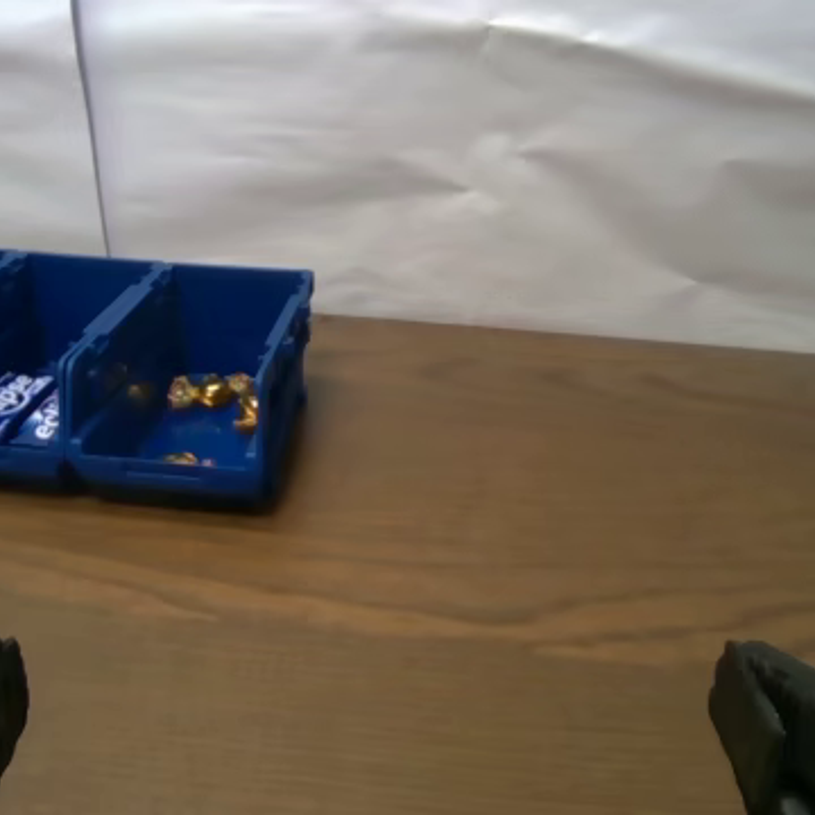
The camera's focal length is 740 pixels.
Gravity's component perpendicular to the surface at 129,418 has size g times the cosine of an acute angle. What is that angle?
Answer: Around 87°
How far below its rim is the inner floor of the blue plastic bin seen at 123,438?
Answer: Around 8.0 cm
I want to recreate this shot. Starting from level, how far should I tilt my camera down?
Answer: Around 30°
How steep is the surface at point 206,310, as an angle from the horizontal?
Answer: Around 86°
